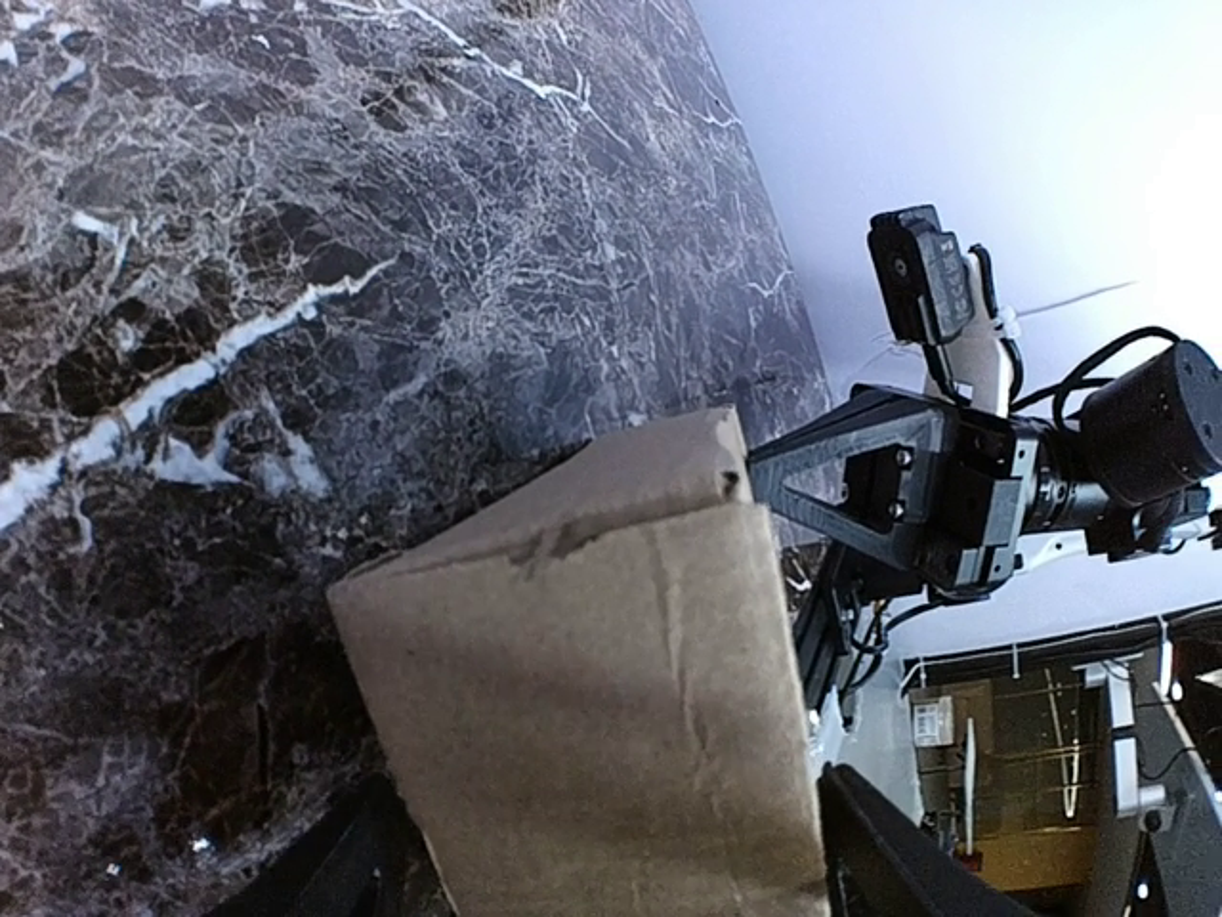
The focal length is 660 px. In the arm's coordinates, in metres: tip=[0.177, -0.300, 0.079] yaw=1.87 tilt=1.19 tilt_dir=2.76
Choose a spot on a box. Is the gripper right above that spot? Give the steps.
Box: at (575, 667)
Where the gripper would land: (610, 808)
Offset right in the image ~ -0.019 m
Offset up in the image ~ 0.022 m
Image right, in the arm's axes = (cos(yaw), sin(yaw)) = (cos(1.87), sin(1.87)) = (-0.295, 0.956)
Image up, in the arm's axes = (-sin(yaw), cos(yaw)) = (-0.956, -0.295)
Move = offset right * image right + offset up * image up = -0.019 * (-0.295, 0.956) + 0.022 * (-0.956, -0.295) = (-0.015, -0.025) m
Goal = tip + move = (0.177, -0.300) + (-0.015, -0.025) = (0.162, -0.325) m
Length of the move = sqrt((-0.015)**2 + (-0.025)**2) = 0.029 m
Lined up (within 0.02 m)? 0.029 >= 0.02, so no
